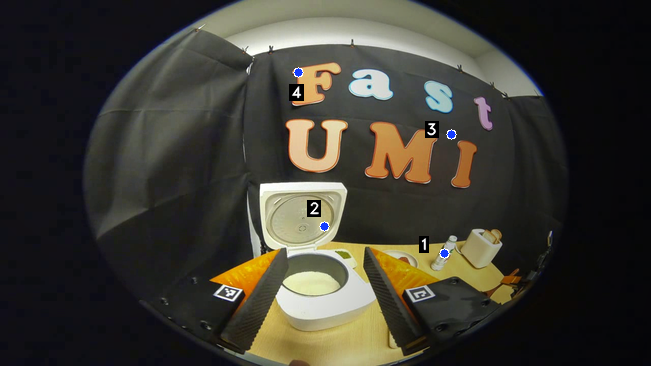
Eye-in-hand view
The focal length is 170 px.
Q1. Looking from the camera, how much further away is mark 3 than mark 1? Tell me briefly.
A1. by 12.1 centimeters

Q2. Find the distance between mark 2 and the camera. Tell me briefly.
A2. 50.8 centimeters from the camera.

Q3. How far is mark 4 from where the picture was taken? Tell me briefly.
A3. Depth: 64.9 centimeters.

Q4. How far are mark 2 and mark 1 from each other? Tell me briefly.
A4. I get 50.6 centimeters.

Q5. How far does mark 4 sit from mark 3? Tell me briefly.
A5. My estimate is 85.3 centimeters.

